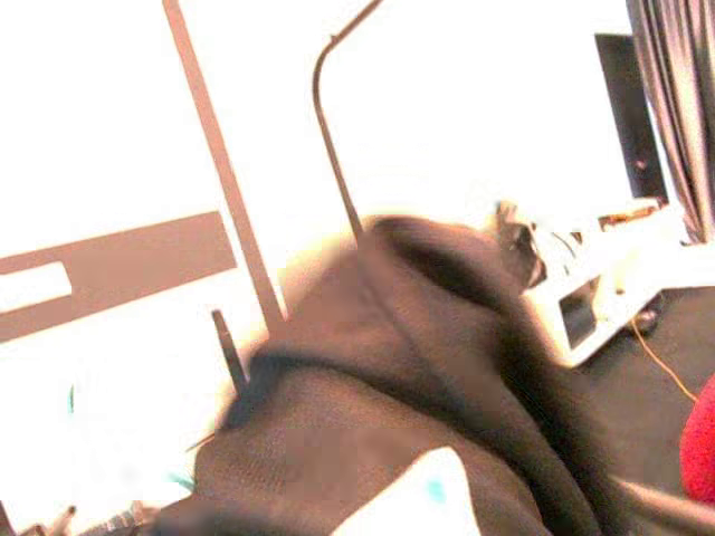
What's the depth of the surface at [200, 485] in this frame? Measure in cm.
From where the picture was taken, the surface at [200, 485] is about 14.5 centimeters away.
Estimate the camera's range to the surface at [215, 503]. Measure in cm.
The camera sees the surface at [215, 503] at a depth of 13.5 centimeters.
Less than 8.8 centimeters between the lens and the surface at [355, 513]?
No
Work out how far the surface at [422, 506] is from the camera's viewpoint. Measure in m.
Looking through the camera, the surface at [422, 506] is about 0.116 meters away.
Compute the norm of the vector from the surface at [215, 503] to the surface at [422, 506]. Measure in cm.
The straight-line distance between the surface at [215, 503] and the surface at [422, 506] is 6.4 centimeters.
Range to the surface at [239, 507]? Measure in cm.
The surface at [239, 507] sits 13.0 centimeters from the camera.
